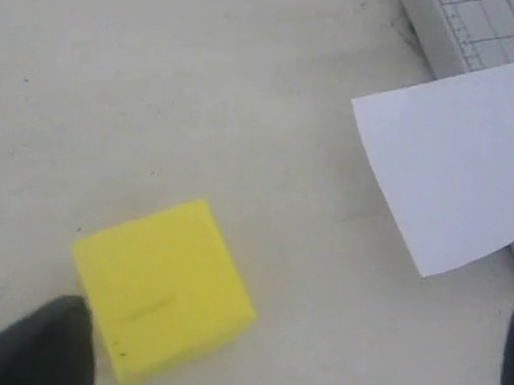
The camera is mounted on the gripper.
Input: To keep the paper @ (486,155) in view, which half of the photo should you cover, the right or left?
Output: Left
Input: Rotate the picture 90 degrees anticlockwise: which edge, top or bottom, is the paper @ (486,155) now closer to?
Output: Top
